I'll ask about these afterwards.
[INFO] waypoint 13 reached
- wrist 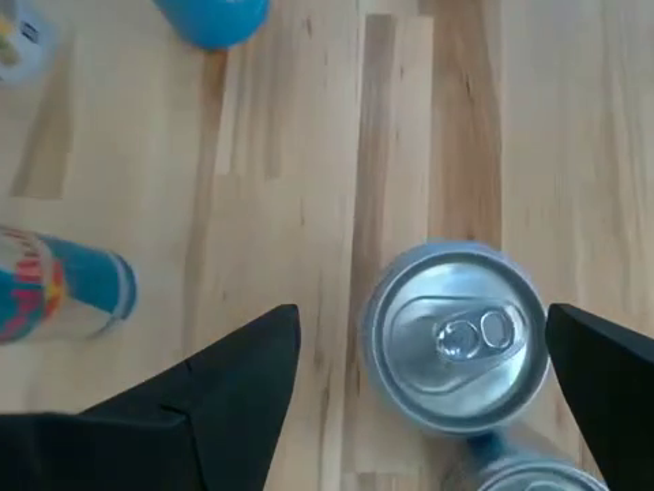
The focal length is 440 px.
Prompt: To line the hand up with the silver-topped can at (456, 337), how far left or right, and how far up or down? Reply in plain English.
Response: Adjust 1.1 cm right and 1.8 cm down.

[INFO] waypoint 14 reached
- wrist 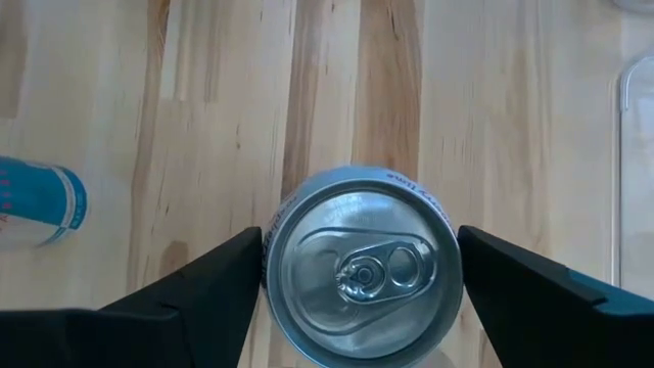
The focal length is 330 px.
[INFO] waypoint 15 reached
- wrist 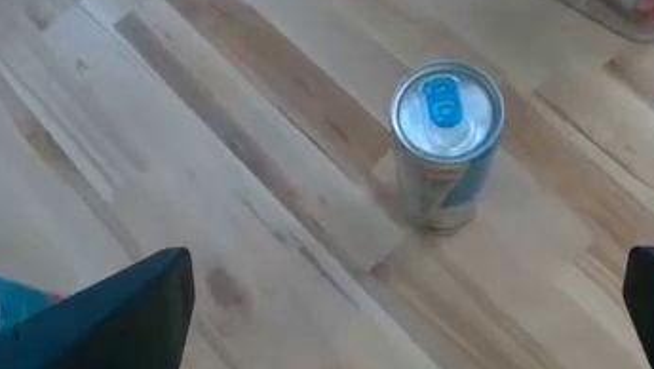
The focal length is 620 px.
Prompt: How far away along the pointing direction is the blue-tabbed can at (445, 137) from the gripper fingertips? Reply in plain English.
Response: The blue-tabbed can at (445, 137) is 17.1 cm ahead.

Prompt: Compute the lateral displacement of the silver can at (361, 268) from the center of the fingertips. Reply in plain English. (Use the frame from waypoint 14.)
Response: Looks like 0.3 cm left.

